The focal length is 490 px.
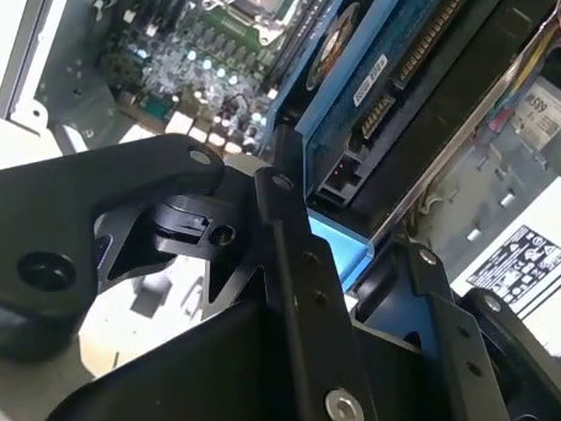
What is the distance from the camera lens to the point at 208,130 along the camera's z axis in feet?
1.50

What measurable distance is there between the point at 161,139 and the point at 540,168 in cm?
31.9

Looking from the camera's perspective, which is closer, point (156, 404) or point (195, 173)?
point (156, 404)

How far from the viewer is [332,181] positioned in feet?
0.43

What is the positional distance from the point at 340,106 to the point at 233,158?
0.04 metres

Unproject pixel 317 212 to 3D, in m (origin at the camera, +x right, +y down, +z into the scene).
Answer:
(0.010, 0.001, 0.132)

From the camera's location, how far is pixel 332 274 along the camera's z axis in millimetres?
88

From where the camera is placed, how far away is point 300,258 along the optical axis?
3.49 inches

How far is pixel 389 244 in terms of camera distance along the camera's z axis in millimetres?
128

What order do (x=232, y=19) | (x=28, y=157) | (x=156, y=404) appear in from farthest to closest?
(x=232, y=19) > (x=28, y=157) > (x=156, y=404)

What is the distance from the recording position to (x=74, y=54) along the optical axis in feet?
1.25

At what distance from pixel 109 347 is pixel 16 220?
663 millimetres

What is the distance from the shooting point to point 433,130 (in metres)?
0.12

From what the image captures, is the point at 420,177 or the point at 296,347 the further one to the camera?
the point at 420,177

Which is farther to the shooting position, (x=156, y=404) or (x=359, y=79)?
(x=359, y=79)

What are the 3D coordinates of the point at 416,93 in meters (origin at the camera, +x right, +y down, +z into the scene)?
(0.034, -0.029, 0.119)

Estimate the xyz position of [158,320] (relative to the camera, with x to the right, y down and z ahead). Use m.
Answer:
(-0.157, 0.144, 0.648)

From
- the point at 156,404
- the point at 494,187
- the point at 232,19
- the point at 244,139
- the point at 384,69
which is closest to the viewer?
the point at 156,404

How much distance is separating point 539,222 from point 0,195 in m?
0.35

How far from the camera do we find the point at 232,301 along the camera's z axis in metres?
0.10

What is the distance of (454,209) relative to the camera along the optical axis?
0.42 meters

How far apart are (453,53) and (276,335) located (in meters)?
0.08

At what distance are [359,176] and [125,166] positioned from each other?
0.06m
